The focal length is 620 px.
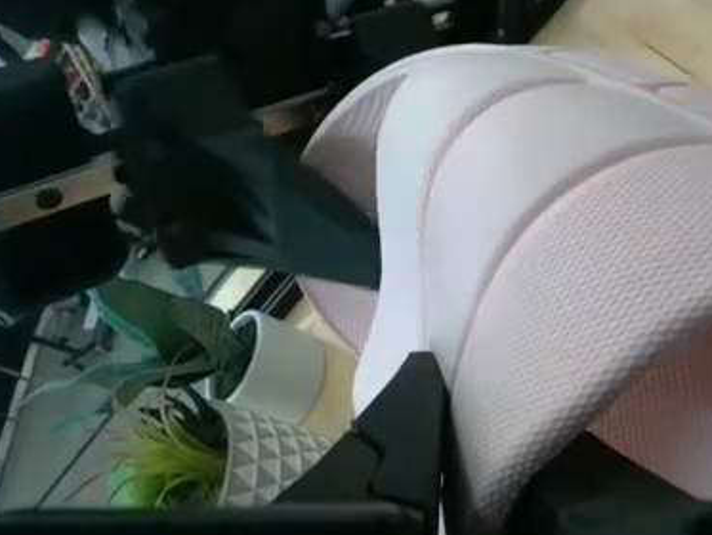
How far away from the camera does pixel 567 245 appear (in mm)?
78

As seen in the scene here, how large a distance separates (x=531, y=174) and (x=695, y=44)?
0.386m

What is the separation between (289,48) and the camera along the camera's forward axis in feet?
0.639

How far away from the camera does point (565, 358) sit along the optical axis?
0.233 ft

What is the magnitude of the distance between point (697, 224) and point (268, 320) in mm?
524

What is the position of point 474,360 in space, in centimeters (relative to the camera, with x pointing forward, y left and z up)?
(8.4, -1.6, -1.3)

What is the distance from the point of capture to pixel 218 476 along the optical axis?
398 mm

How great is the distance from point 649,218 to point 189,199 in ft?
0.417

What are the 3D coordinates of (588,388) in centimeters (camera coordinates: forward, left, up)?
(6.7, -2.6, -1.3)

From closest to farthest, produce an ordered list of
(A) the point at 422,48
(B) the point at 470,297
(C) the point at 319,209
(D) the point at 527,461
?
(D) the point at 527,461 < (B) the point at 470,297 < (C) the point at 319,209 < (A) the point at 422,48

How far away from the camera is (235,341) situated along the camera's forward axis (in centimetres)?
55.1

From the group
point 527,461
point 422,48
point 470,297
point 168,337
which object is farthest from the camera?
point 168,337

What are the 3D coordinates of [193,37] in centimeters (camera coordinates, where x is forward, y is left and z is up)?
(18.7, 4.8, 6.8)

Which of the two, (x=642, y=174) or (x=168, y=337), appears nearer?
(x=642, y=174)

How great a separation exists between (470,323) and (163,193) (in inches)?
4.28

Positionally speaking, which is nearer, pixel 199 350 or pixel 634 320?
pixel 634 320

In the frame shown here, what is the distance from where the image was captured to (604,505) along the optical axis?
5.7cm

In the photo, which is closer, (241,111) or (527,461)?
(527,461)

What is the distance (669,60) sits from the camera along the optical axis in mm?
407

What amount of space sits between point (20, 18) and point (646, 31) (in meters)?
0.402

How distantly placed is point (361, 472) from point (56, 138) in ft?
0.434

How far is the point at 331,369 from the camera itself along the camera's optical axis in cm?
57.9

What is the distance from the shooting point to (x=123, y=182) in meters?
0.178
